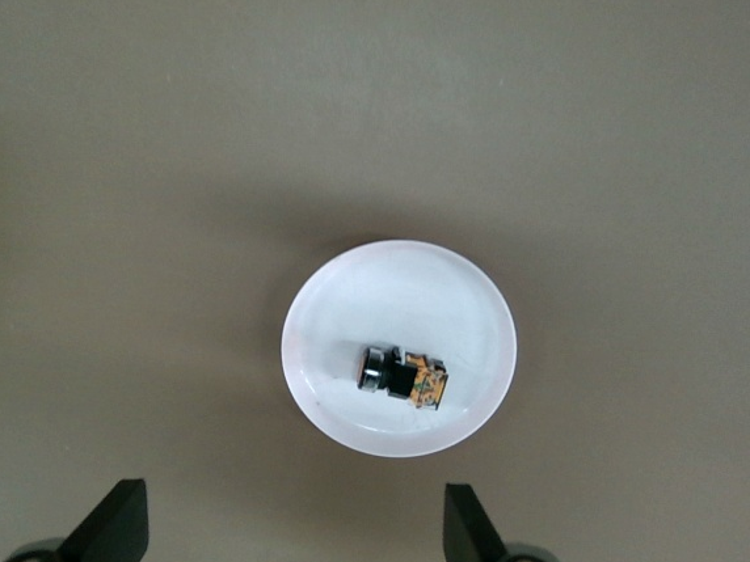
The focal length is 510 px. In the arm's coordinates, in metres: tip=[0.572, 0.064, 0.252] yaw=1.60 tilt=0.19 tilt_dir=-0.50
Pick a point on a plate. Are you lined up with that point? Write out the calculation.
Plate: pixel (416, 296)
Spot straight below the gripper: (347, 297)
Gap right in the picture ≈ 0.054 m
Gap up in the picture ≈ 0.000 m
Picture right, in the arm's axes = (cos(yaw), sin(yaw)) = (cos(1.60), sin(1.60)) = (-0.029, 1.000)
Picture up, in the arm's axes = (-sin(yaw), cos(yaw)) = (-1.000, -0.029)
Move = gap right × picture right + gap up × picture up = 0.054 × (-0.029, 1.000) + 0.000 × (-1.000, -0.029) = (-0.002, 0.054) m
New position = tip + move = (0.572, 0.064) + (-0.002, 0.054) = (0.570, 0.118) m
Distance to move = √((-0.002)² + 0.054²) = 0.054 m
Lined up (within 0.02 m)? 0.054 ≥ 0.02, so no
